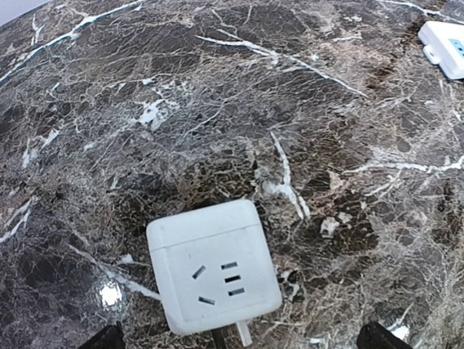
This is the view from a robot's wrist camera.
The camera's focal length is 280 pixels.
Input: The white power strip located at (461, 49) is where the white cube-shaped plug has to end up. Which way does it move, left or right?
Output: right
Input: do the fingertips overshoot the white power strip when the gripper goes 5.1 in forward?
Output: no
Input: is the white cube-shaped plug farther from the camera than the white power strip or closer? one word please
Output: closer
Input: Taking the white power strip as the starting point, is the white cube-shaped plug up or down in the frame?
Output: down
